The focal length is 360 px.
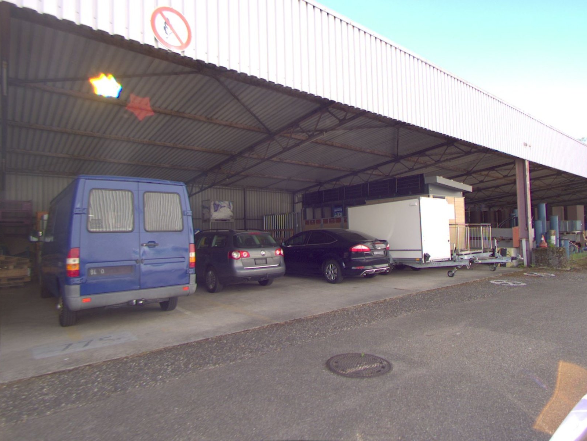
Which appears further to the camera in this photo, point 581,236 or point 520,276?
point 581,236

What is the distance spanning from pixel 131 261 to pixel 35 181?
13608 millimetres

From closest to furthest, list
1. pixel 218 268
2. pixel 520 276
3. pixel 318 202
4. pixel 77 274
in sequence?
pixel 77 274 → pixel 218 268 → pixel 520 276 → pixel 318 202

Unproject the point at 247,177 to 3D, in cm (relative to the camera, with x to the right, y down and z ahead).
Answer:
(-250, -230, 2019)

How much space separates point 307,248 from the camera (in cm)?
1078

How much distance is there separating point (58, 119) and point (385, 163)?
548 inches

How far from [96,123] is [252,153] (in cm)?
626

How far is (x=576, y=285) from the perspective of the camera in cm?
883

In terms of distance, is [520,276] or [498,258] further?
[498,258]

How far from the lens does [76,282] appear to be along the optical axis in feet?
17.0

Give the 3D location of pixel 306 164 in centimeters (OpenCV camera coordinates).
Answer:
(69, -270, 1823)

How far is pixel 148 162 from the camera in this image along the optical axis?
1600 centimetres

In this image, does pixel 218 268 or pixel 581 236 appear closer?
pixel 218 268

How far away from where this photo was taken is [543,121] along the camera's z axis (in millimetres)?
14373

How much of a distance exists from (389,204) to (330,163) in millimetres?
7461

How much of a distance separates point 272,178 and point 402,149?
7468mm

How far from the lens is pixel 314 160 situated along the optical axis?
58.2ft

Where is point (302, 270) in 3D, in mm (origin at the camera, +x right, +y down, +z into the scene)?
(275, 1435, 10985)

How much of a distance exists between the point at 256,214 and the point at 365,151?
863 cm

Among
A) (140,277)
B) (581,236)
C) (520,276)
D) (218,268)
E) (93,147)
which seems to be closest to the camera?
(140,277)

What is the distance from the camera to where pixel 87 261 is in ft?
17.4

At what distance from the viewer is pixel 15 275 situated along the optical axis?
35.2 feet

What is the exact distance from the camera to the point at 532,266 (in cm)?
1285
